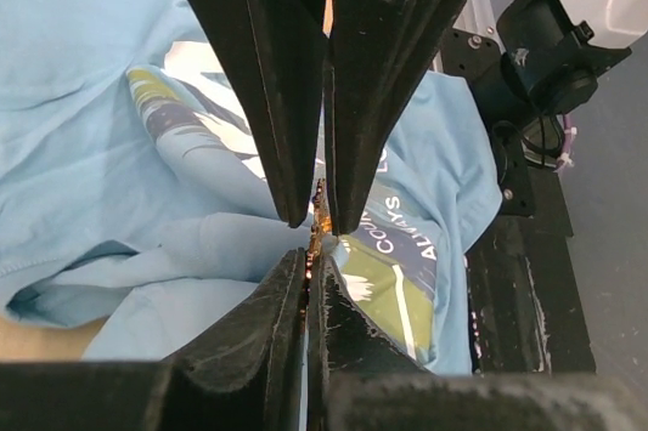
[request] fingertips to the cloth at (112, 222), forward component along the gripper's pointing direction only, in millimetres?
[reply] 113 millimetres
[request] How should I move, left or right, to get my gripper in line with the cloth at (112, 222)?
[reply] left
